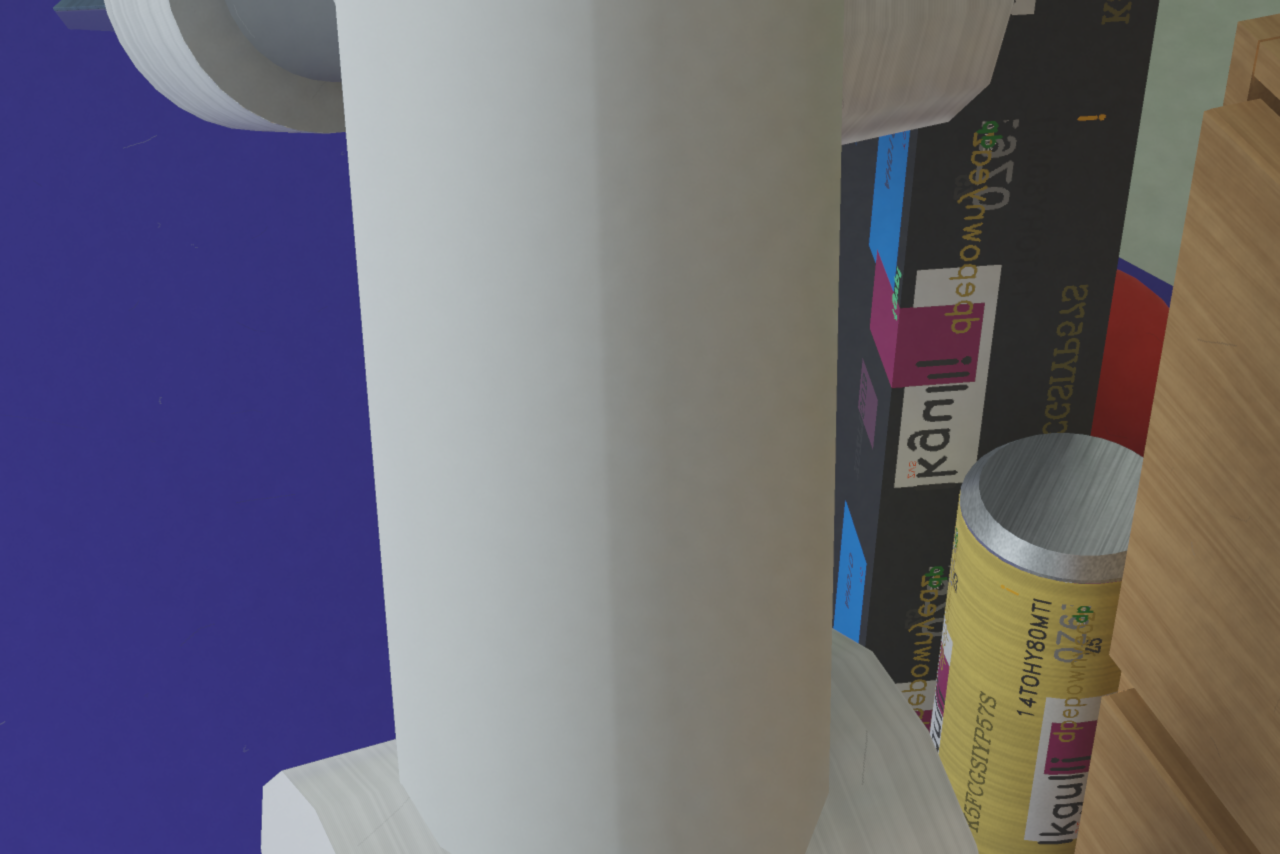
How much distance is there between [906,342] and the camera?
691 mm

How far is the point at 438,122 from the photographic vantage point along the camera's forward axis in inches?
15.67

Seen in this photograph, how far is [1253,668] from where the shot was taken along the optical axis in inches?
21.39

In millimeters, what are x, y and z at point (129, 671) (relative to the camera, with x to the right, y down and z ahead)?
(-144, 69, 810)

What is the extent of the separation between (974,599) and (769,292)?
27.2 centimetres

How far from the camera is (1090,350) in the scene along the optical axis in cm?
70.1

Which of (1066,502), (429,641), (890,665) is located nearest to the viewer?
(429,641)

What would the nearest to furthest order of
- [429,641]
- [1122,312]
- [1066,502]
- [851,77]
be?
1. [429,641]
2. [851,77]
3. [1066,502]
4. [1122,312]

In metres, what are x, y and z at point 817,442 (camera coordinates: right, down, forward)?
(0.027, 0.002, 0.444)

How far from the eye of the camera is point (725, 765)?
456 mm

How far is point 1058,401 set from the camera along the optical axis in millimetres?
710

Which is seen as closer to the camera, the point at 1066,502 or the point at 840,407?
the point at 1066,502

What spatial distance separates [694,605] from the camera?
1.433ft

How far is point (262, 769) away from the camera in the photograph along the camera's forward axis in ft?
2.56

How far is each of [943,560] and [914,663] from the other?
0.04 metres

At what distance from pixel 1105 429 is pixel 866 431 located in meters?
0.14

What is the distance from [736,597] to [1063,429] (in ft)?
0.95

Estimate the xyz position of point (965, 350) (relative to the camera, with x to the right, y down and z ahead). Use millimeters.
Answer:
(79, -19, 695)

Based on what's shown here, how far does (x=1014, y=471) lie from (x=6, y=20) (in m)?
0.55

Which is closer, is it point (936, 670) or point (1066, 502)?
point (1066, 502)

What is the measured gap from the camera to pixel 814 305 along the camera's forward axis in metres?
0.43

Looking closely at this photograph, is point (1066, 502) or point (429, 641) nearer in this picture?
point (429, 641)

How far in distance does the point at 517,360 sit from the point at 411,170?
31mm
